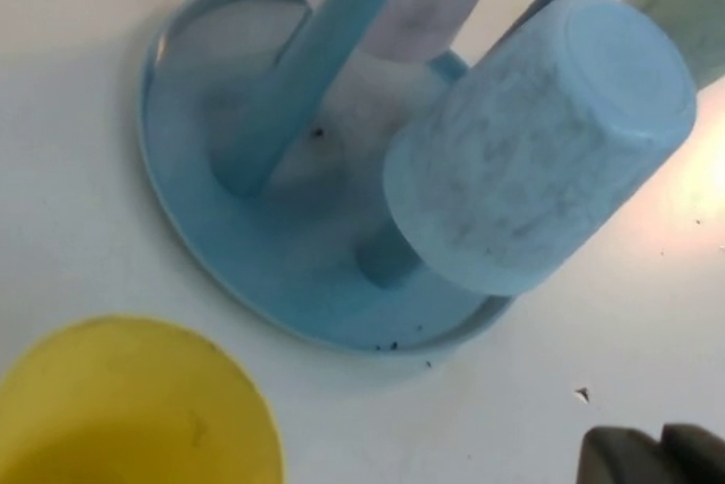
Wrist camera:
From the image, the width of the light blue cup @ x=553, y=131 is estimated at 0.07 meters.
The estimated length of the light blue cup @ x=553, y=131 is 0.15 meters.
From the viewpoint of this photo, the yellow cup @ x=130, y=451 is 0.30 meters away.
